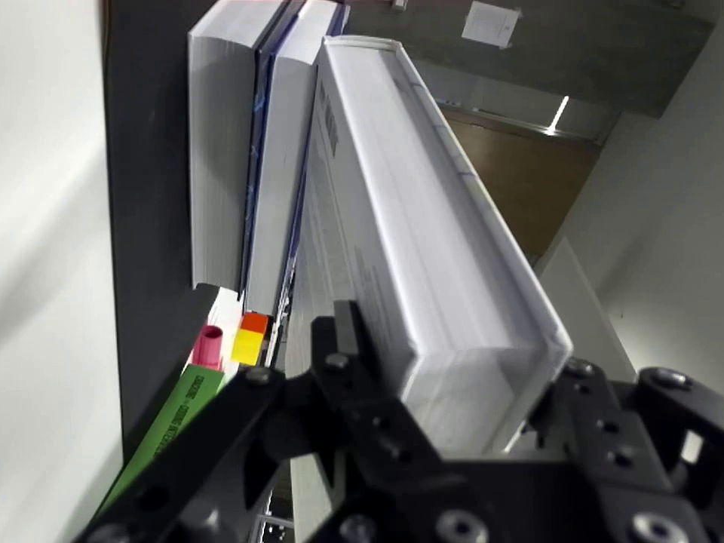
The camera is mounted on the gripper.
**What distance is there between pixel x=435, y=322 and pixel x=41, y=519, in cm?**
The distance is about 26.3 centimetres.

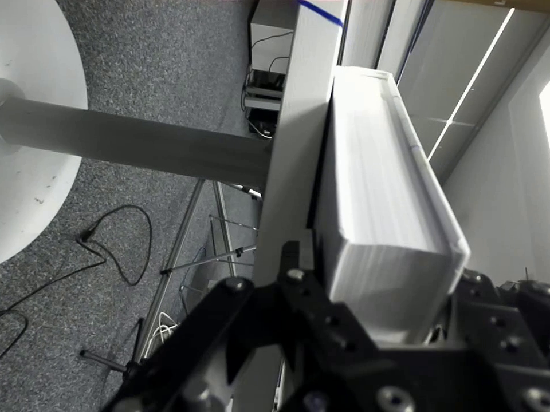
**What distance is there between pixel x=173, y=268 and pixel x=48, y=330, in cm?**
The distance is about 96.3 centimetres.

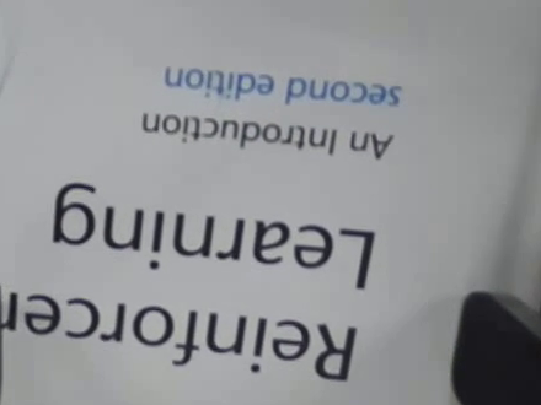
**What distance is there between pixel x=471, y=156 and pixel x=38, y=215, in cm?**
The distance is about 7.8 centimetres.

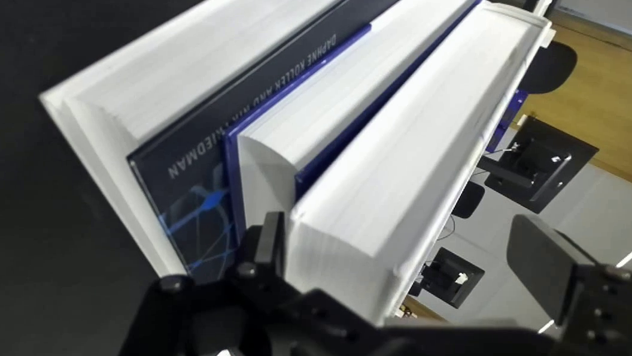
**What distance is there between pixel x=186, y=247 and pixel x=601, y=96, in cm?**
The distance is about 397.9 centimetres.

